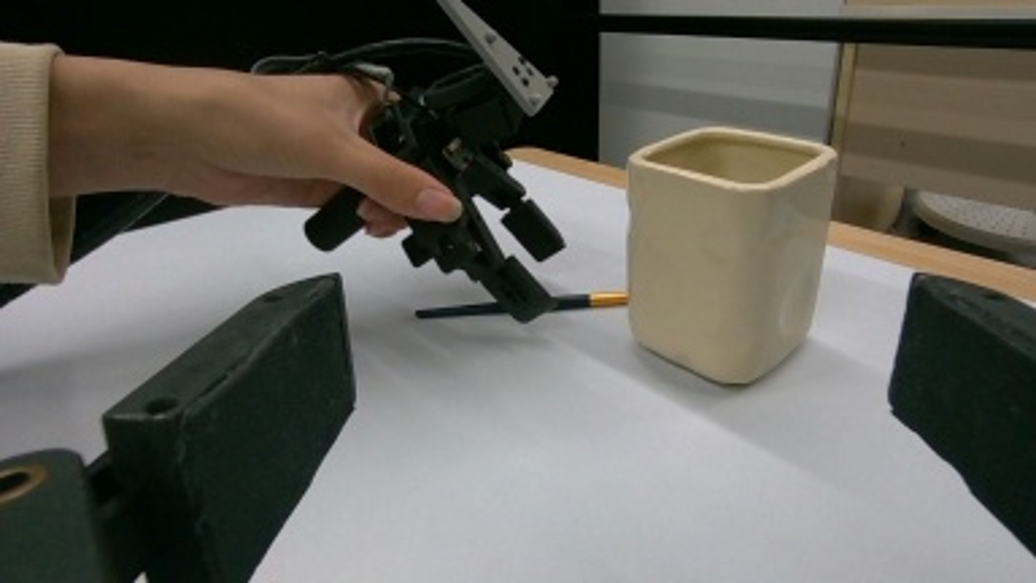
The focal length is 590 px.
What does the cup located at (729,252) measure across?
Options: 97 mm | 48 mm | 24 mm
97 mm
